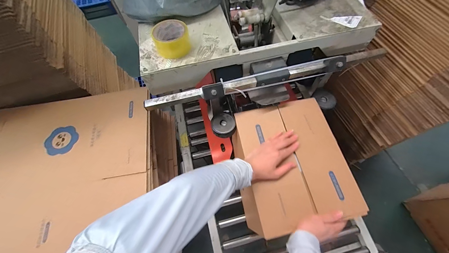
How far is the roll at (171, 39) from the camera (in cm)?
51.4
